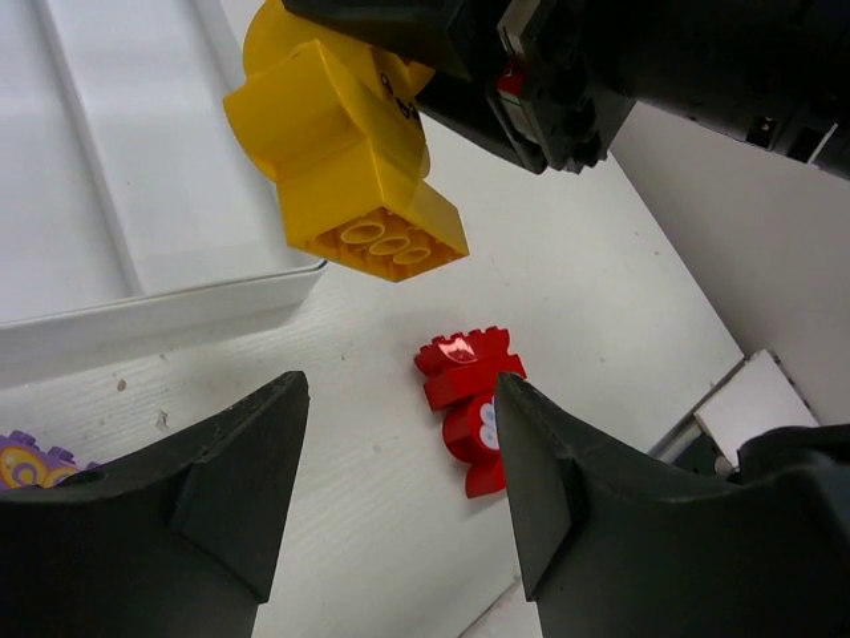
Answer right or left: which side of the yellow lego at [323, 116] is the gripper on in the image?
right
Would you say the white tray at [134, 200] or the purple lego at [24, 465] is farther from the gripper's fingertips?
white tray
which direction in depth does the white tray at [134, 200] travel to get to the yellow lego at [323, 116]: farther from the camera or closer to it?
closer
